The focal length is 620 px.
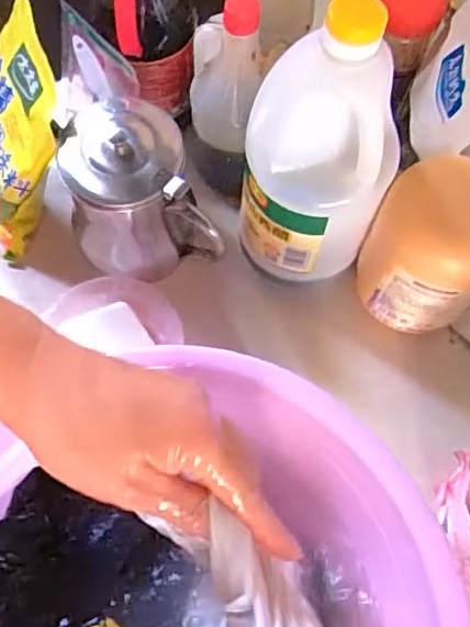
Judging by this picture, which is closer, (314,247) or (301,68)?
(301,68)

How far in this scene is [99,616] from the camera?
44.7 cm

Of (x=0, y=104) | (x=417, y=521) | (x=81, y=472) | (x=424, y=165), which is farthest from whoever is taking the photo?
(x=0, y=104)

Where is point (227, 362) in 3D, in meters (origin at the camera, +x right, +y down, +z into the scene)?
(-0.005, 0.034, 0.435)

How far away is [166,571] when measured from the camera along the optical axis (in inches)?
18.11

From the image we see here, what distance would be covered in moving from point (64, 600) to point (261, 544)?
8.53 inches

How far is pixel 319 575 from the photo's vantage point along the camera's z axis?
49.1 centimetres

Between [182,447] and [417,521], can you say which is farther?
[417,521]

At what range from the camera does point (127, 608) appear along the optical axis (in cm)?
45.1

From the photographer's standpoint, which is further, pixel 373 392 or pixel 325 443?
pixel 373 392

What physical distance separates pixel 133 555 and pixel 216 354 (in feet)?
0.524

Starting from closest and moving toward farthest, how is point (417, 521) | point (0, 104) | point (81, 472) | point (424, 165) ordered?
point (81, 472), point (417, 521), point (424, 165), point (0, 104)

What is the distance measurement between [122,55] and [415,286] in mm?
334

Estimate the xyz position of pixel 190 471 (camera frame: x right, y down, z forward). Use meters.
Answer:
(-0.020, 0.070, 0.282)

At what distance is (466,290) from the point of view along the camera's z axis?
49.3 centimetres

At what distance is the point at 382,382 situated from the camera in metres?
0.579

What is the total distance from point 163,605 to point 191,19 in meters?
0.478

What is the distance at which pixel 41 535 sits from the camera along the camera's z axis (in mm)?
442

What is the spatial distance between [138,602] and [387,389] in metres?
0.276

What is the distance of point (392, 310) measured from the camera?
55.7 centimetres

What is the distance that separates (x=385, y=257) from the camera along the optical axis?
0.509 meters

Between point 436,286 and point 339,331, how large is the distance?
12.2 cm

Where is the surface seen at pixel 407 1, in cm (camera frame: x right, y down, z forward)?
(15.6, -28.2, 56.1)
